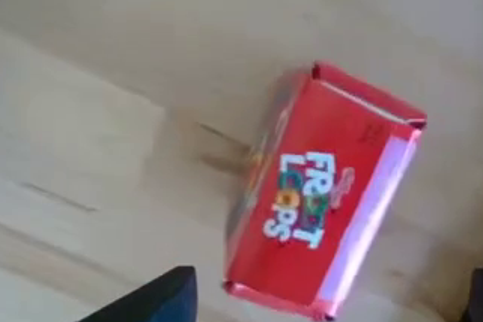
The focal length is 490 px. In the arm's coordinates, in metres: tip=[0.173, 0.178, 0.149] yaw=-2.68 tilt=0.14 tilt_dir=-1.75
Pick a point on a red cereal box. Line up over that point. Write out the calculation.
Red cereal box: pixel (322, 190)
Spot straight below the gripper: (316, 235)
Offset right in the image ≈ 0.002 m
Offset up in the image ≈ 0.013 m
Image right, in the arm's axes = (cos(yaw), sin(yaw)) = (cos(-2.68), sin(-2.68)) = (-0.895, -0.445)
Image up, in the arm's axes = (-sin(yaw), cos(yaw)) = (0.445, -0.895)
Move = offset right × image right + offset up × image up = 0.002 × (-0.895, -0.445) + 0.013 × (0.445, -0.895) = (0.004, -0.013) m
Target = tip + move = (0.173, 0.178) + (0.004, -0.013) = (0.177, 0.165) m
Distance to move = √(0.004² + (-0.013)²) = 0.014 m
Already lined up (within 0.02 m)? 0.014 < 0.02, so yes
